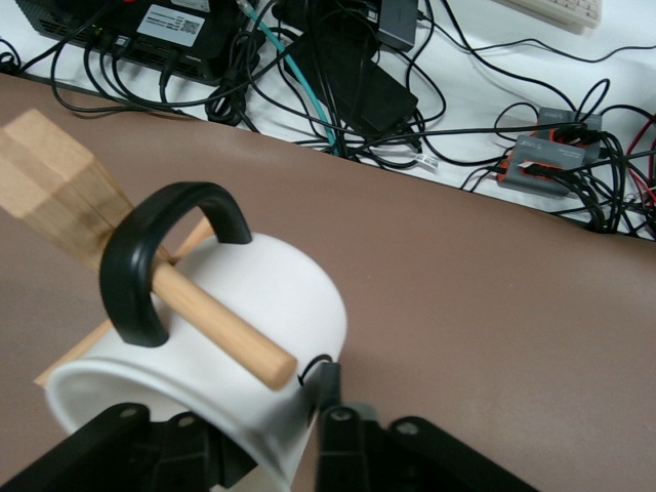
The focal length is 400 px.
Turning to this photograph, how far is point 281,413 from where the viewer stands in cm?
12.5

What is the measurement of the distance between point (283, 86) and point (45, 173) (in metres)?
0.484

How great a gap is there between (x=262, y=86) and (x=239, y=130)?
0.083 m

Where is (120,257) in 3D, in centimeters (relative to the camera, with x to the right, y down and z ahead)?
(-5.5, 0.2, 10.4)

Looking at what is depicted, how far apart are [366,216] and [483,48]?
361mm

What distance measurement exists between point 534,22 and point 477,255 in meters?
0.448

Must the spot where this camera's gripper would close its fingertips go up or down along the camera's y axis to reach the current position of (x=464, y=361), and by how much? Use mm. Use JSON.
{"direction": "down", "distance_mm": 63}

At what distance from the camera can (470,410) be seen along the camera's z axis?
0.428m

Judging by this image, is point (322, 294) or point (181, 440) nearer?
point (181, 440)

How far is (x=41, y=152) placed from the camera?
0.110m

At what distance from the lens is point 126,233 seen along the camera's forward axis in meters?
0.107

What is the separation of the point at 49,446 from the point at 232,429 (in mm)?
376

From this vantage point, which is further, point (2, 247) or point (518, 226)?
point (518, 226)

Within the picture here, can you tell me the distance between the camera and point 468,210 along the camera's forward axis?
513mm

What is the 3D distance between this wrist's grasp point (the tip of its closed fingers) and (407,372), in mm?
295

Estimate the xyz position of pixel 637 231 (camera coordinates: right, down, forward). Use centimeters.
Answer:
(42.2, -2.7, 54.3)

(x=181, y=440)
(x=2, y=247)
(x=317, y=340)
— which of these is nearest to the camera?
(x=181, y=440)

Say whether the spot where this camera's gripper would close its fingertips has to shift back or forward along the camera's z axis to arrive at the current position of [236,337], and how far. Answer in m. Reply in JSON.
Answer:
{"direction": "back", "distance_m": 0.048}

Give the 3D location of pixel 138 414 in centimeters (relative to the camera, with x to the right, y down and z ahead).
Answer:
(-5.2, 4.5, 10.7)

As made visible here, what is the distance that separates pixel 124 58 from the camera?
20.57 inches

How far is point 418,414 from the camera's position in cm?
42.1

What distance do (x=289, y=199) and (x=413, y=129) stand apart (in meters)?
0.207

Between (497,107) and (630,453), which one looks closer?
(630,453)

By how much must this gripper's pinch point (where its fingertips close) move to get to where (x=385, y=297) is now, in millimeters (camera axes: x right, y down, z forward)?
(74, -7, 296)

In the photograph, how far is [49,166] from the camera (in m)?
0.108

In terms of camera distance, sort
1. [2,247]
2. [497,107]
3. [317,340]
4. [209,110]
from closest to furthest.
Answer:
[317,340], [2,247], [209,110], [497,107]

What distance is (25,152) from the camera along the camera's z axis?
0.357 feet
